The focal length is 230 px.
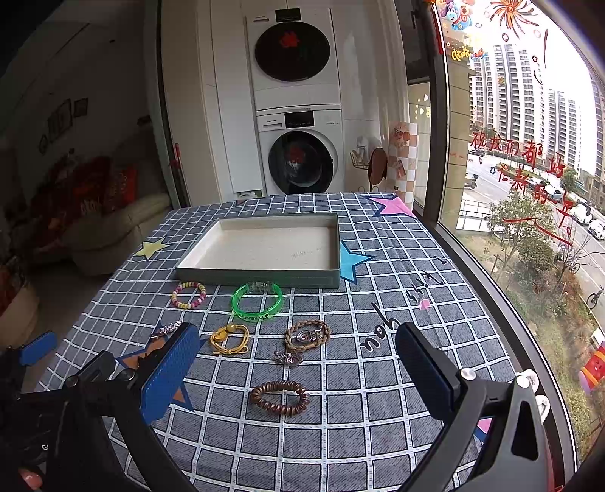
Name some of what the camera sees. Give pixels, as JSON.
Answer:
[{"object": "brown spiral hair tie", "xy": [280, 397]}]

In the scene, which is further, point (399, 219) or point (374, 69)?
point (374, 69)

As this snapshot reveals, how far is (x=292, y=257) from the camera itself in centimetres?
43.0

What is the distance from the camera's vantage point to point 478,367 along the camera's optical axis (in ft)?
0.652

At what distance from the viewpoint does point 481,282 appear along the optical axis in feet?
2.520

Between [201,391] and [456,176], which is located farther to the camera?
[456,176]

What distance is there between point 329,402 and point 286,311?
14.7 cm

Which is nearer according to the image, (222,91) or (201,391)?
(201,391)

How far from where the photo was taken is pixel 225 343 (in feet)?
0.933

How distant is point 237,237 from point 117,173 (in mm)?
1752

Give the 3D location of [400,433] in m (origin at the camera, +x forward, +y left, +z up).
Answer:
(0.167, -0.104, -0.175)

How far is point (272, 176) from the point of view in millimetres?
1607

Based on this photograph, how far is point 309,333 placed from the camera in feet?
0.934

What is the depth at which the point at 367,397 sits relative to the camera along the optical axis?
0.208 m

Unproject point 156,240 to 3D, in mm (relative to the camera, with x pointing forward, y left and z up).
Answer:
(574, 396, 52)

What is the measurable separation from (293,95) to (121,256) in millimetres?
1535

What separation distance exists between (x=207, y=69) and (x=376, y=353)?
70.24 inches

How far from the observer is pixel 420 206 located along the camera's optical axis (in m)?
1.414
